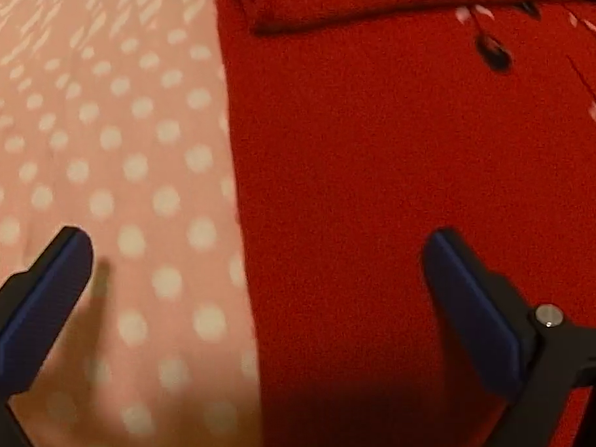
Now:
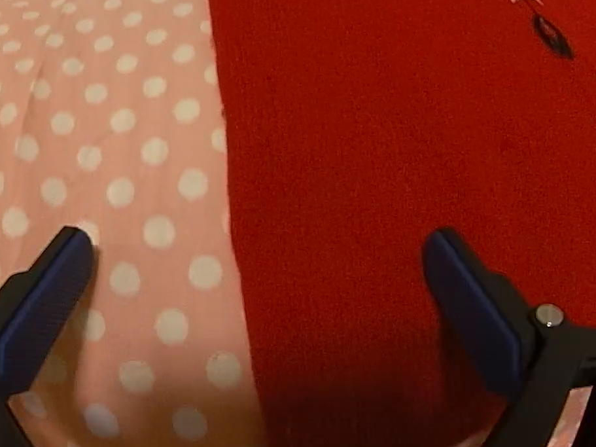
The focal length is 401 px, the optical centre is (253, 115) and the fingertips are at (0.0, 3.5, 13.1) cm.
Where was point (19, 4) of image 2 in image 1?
[3, 122]
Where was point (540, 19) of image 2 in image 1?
out of view
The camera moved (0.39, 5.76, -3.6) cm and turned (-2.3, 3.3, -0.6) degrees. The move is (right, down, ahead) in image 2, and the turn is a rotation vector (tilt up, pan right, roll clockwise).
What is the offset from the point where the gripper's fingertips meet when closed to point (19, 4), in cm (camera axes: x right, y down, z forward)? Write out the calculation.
In image 1: (3, 122)
Lens distortion: too large to triangulate
Depth by eye ~ 19.1 cm
Right of the camera ~ -13.1 cm
Down from the camera ~ -6.2 cm
From the fingertips = (right, down, depth) - fingertips = (-13.1, -6.2, 19.1) - (0.0, 3.5, 13.1) = (-13.1, -9.7, 6.0) cm
Would closing now pinch that exact spot? no
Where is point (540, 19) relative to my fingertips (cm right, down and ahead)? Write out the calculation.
In image 1: out of view, so can't triangulate
Depth by eye ~ 16.6 cm
Right of the camera ~ 15.0 cm
Down from the camera ~ -5.0 cm
From the fingertips = (right, down, depth) - fingertips = (15.0, -5.0, 16.6) - (0.0, 3.5, 13.1) = (15.0, -8.5, 3.5) cm
Would closing now pinch that exact spot? no
